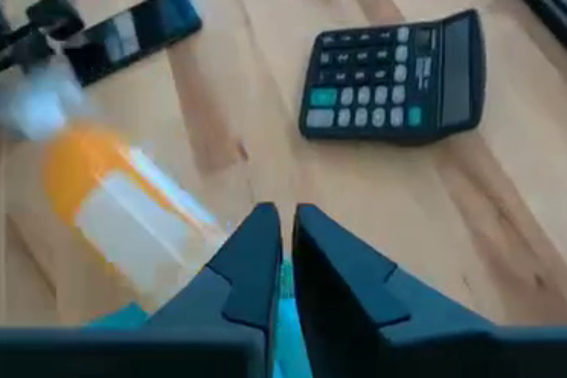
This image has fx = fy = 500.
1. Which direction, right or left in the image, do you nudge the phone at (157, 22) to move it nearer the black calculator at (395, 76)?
right
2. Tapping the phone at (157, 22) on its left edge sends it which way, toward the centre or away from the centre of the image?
toward the centre
